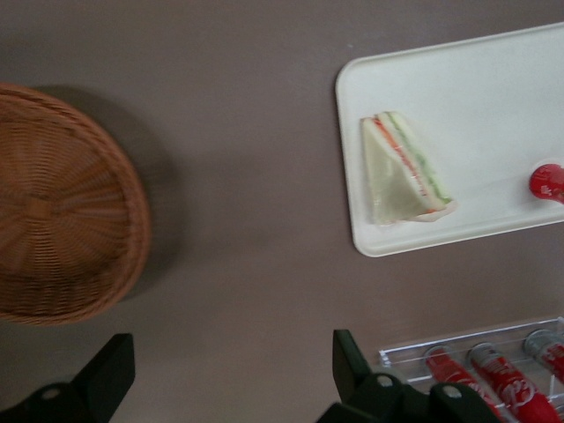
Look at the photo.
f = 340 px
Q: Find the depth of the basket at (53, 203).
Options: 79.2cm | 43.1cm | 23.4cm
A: 43.1cm
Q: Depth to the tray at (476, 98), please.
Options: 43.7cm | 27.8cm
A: 43.7cm
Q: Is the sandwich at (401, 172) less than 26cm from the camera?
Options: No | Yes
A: No
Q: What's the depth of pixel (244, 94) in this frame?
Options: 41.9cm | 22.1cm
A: 41.9cm
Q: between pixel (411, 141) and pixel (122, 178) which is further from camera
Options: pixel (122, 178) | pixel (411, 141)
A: pixel (411, 141)
